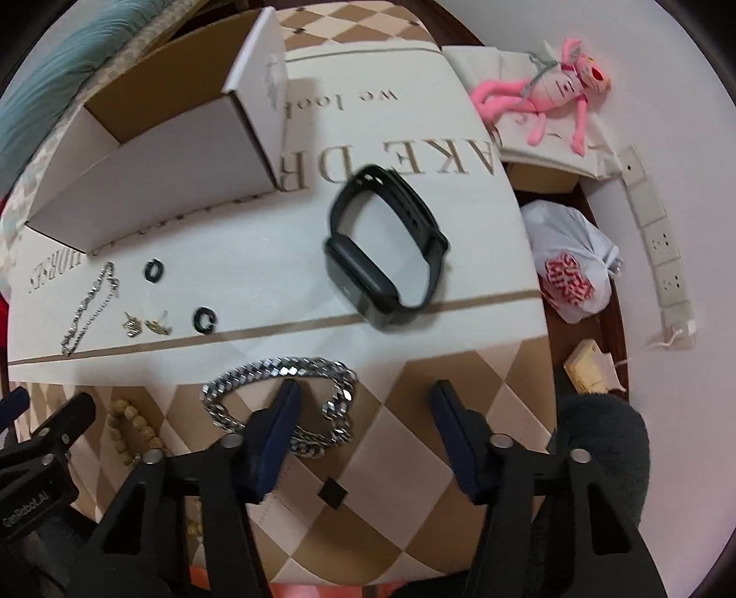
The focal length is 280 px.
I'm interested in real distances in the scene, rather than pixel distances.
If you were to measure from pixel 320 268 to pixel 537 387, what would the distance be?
126mm

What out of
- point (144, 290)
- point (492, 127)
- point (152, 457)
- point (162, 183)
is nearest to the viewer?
point (152, 457)

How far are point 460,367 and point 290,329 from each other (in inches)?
3.21

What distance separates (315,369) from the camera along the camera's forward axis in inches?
4.96

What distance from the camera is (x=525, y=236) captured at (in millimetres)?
138

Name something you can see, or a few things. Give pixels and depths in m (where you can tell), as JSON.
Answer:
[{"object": "white plastic bag", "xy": [571, 262], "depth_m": 0.422}, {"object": "thick silver bracelet", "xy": [276, 382]}, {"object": "pink plush toy", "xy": [548, 99]}, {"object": "black smartwatch", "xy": [384, 250], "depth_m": 0.135}]

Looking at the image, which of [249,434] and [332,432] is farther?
[332,432]

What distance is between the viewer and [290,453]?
0.12 m

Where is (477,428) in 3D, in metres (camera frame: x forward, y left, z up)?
(0.083, -0.037, -0.038)

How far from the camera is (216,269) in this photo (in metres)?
0.13

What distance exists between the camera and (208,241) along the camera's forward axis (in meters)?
0.14

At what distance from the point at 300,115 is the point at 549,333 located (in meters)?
0.66

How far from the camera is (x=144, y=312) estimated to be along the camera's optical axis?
130 mm

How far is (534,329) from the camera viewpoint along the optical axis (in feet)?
0.42

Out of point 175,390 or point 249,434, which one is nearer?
point 249,434

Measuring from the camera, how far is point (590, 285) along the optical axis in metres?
0.40

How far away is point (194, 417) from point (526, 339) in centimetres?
17.7

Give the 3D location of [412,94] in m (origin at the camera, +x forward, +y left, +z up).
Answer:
(0.154, -0.033, 0.154)
